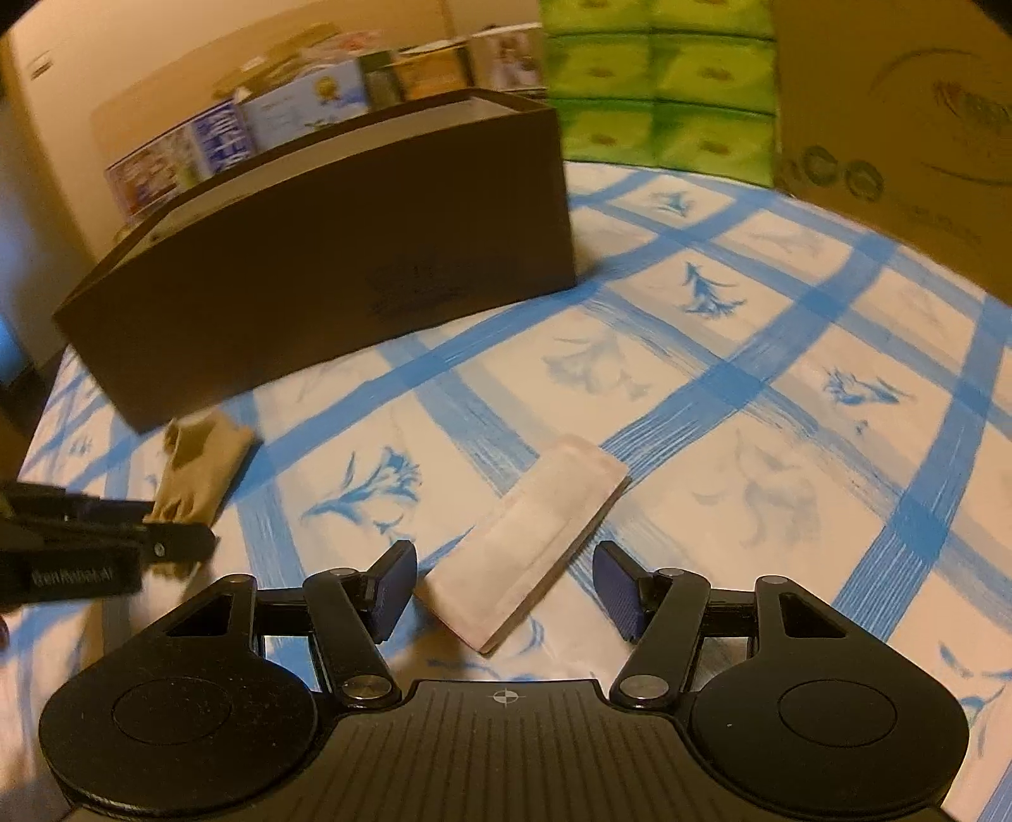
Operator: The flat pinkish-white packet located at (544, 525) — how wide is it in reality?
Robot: 0.031 m
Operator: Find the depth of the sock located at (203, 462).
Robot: 0.216 m
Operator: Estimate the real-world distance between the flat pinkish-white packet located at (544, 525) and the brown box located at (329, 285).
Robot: 0.187 m
